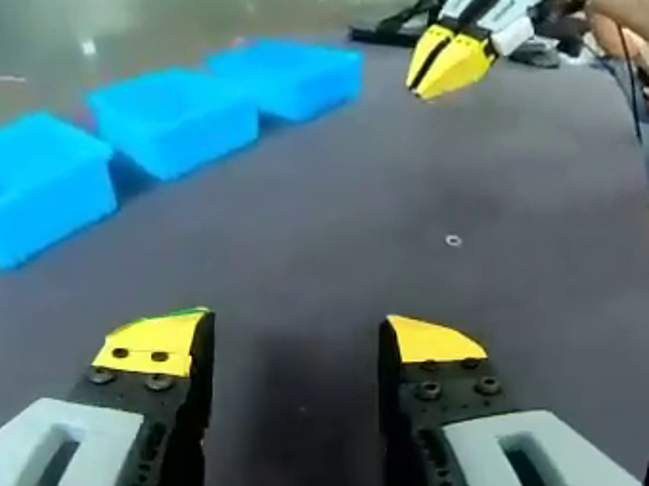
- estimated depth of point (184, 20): 58.7 cm
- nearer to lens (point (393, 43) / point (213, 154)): point (213, 154)
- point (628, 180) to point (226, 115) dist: 36.8 cm
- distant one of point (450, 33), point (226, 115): point (226, 115)
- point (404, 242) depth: 25.2 cm
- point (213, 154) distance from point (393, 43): 52.6 cm
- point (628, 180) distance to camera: 29.2 cm
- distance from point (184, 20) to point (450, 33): 51.9 cm
